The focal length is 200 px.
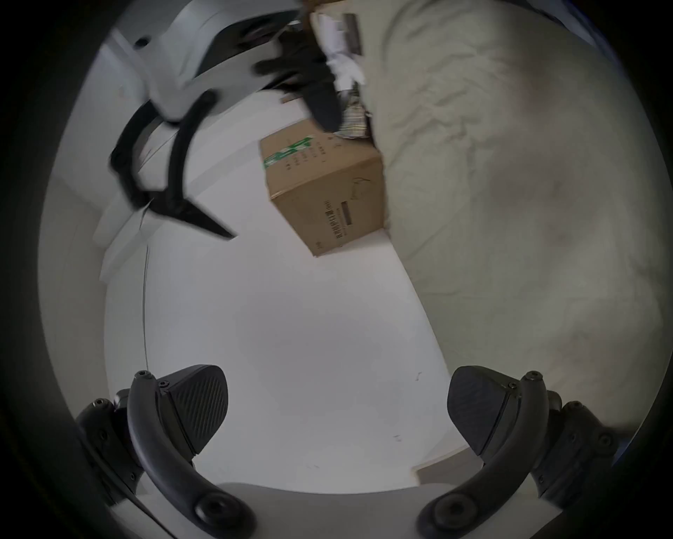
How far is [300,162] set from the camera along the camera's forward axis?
0.744 metres

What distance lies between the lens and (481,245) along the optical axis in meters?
0.370

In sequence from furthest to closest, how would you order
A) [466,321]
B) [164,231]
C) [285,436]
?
[164,231] > [285,436] > [466,321]

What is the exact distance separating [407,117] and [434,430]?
1.475 meters

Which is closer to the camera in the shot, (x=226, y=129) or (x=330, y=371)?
(x=330, y=371)

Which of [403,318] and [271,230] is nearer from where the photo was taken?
[403,318]

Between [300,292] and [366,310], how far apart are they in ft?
1.373

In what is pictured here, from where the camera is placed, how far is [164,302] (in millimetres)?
1416

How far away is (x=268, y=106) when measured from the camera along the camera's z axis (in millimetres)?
2031

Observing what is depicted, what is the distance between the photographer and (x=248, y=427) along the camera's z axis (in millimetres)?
1014

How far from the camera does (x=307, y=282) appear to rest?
1.232 meters

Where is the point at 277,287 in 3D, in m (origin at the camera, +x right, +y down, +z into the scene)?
(-0.390, 0.111, 1.252)

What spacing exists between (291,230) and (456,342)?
119.9cm

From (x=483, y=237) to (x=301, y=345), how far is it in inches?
42.42

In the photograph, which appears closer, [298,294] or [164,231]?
[298,294]

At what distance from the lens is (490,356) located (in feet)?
1.424

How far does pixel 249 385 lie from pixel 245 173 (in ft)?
6.046

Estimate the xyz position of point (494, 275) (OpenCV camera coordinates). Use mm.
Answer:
(350, 12, 353)

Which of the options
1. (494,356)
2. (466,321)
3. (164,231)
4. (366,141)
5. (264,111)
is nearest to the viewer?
(494,356)

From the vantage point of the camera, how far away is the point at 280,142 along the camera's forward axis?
0.814 m

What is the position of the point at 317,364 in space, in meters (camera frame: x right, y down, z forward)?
(-0.115, 0.557, 1.082)

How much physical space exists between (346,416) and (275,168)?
53.20 inches

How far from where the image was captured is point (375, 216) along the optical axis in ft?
3.759
